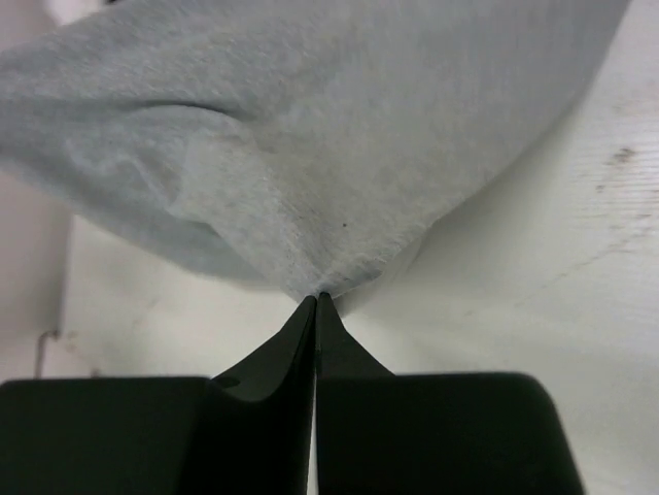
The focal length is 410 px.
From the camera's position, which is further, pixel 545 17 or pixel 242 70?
pixel 242 70

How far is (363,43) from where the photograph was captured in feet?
0.860

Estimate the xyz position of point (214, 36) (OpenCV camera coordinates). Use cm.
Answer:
(-7.5, -13.7, 25.7)

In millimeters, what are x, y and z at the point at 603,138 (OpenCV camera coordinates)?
(143, -59, 210)

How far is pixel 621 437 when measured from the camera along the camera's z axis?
198 millimetres

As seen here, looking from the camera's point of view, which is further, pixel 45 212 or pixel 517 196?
pixel 45 212

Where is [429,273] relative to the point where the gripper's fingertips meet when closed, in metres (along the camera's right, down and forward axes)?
(0.070, -0.004, 0.116)

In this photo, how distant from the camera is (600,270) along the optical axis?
207 millimetres

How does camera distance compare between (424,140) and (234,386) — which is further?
(424,140)

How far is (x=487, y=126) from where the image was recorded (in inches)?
9.37

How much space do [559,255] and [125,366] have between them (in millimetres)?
507

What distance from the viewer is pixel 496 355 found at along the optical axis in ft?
0.775

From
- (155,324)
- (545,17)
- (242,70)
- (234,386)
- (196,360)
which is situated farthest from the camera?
(155,324)

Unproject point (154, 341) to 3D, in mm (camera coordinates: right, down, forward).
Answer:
(-206, 106, 472)

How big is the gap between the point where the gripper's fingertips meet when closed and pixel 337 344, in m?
0.053

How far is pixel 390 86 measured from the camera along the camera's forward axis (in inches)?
10.20

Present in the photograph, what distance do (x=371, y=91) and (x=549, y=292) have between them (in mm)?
163

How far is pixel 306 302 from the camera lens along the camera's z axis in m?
0.137

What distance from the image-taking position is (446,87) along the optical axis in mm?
246

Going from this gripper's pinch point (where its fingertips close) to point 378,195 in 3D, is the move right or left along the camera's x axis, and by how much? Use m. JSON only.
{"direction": "right", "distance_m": 0.034}

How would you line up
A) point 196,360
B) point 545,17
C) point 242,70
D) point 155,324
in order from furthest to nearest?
point 155,324 → point 196,360 → point 242,70 → point 545,17

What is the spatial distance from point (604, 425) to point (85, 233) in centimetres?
67.2

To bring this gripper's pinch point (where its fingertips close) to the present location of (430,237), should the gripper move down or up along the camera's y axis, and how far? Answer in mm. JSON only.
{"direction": "up", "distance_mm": 28}

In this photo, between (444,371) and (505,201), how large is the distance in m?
0.111

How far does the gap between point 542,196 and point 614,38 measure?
8.7cm

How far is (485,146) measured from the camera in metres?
0.239

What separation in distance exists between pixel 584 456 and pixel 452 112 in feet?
0.661
